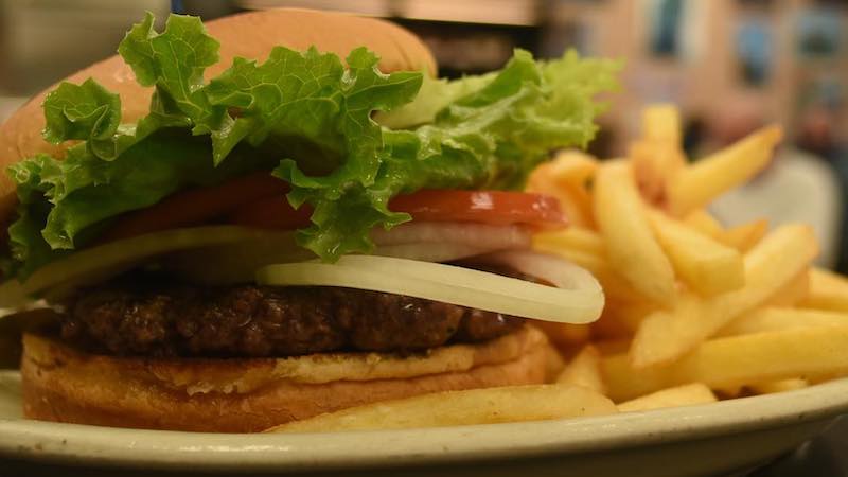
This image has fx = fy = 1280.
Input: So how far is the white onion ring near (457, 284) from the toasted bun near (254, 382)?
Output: Around 4.6 centimetres.
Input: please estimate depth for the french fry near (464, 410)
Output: Around 24.7 centimetres.
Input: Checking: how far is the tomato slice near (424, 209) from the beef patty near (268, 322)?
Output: Around 4.2 centimetres.
